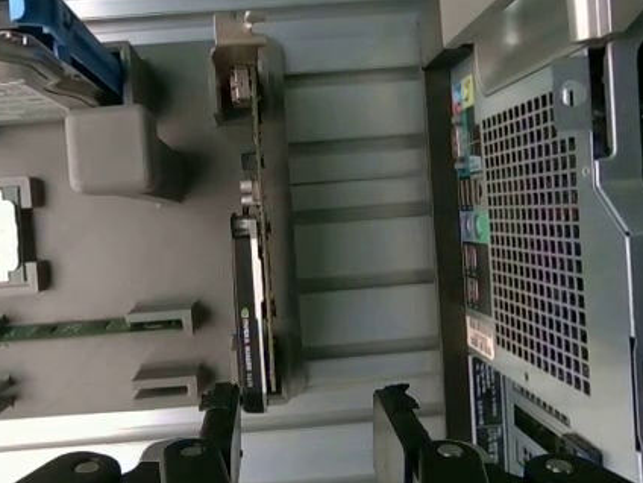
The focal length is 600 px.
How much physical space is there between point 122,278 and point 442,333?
0.185 m

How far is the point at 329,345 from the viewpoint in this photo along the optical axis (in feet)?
1.159

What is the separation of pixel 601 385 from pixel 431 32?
7.63 inches

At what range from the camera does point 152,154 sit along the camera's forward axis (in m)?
0.201

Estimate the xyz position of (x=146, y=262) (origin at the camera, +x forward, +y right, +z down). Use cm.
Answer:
(33.9, -10.1, 1.2)

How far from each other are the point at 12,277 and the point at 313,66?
208 millimetres

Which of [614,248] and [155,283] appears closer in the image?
[614,248]

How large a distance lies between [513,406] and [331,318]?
0.358ft

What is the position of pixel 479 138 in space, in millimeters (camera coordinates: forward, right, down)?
(301, 78, -51)

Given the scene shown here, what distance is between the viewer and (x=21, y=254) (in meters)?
0.320

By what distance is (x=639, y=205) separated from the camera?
0.648 feet

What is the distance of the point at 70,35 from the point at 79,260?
0.158m

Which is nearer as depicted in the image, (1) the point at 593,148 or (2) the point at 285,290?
(1) the point at 593,148

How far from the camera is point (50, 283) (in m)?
0.334

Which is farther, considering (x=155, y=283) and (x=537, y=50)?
(x=155, y=283)

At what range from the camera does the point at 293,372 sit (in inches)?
13.40

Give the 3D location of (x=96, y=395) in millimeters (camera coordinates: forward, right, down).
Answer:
(339, -131, 89)

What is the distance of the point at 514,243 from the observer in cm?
27.2

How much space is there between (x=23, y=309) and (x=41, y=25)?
0.203 metres

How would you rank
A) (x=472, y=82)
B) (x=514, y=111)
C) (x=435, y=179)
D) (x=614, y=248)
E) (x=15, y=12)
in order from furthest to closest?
(x=435, y=179)
(x=472, y=82)
(x=514, y=111)
(x=614, y=248)
(x=15, y=12)

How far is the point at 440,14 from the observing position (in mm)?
299

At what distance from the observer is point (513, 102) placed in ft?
0.856

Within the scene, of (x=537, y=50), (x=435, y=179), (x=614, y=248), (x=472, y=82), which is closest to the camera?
(x=614, y=248)
